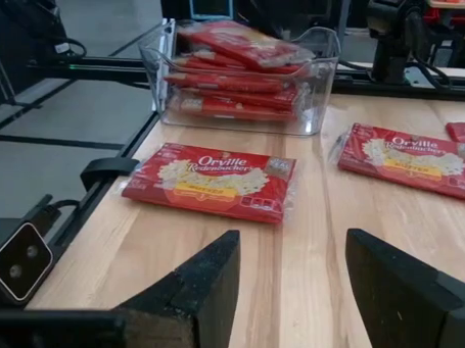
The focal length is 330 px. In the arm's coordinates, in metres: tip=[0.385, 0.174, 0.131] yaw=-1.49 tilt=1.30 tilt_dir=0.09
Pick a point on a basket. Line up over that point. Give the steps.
Basket: pixel (310, 102)
Where the gripper would land: below the image
Gap right in the image: about 0.048 m
Gap up in the image: about 0.324 m
Image right, in the arm's axes = (cos(yaw), sin(yaw)) = (cos(-1.49), sin(-1.49)) = (0.081, -0.997)
Image up, in the arm's axes = (-sin(yaw), cos(yaw)) = (0.997, 0.081)
Move = gap right * image right + gap up * image up = 0.048 * (0.081, -0.997) + 0.324 * (0.997, 0.081) = (0.327, -0.022) m
New position = tip + move = (0.385, 0.174) + (0.327, -0.022) = (0.712, 0.152) m
Length of the move = sqrt(0.327^2 + (-0.022)^2) = 0.328 m
Lined up already (within 0.02 m)? 0.328 >= 0.02, so no
